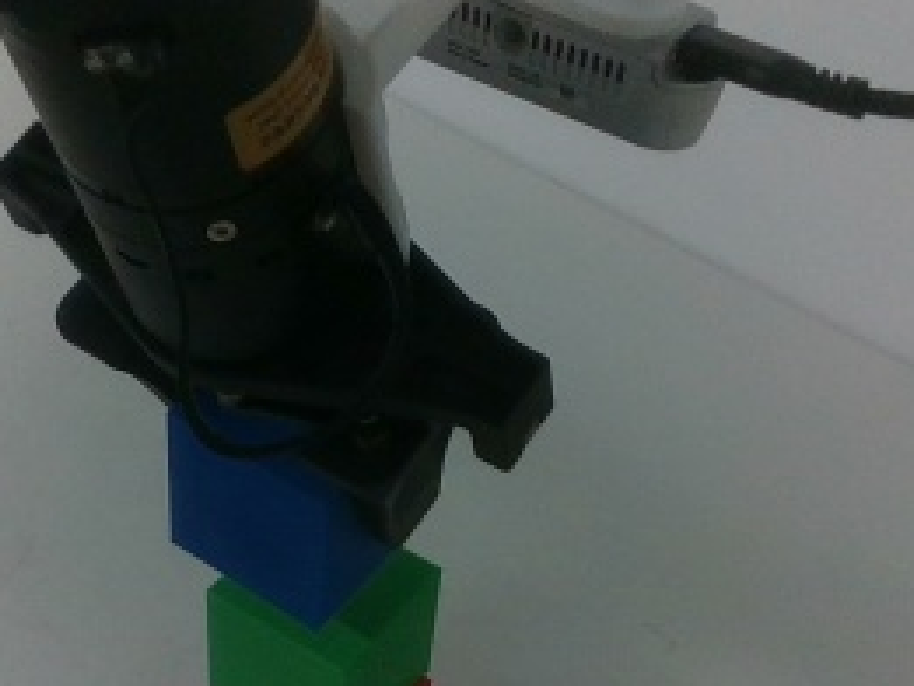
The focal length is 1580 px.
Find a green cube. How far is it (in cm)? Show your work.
Location: (320, 684)
Edge pixels: (211, 684), (429, 650)
Size in pixels = √((429 − 211)² + (684 − 650)²) = 221 px
Physical size ≈ 6.7 cm
Depth = focal length × physical size ÷ size in pixels = 1580 × 6.7 ÷ 221 = 47.9 cm
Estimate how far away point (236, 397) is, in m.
0.351
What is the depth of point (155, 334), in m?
0.331
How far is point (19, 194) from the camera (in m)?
0.356
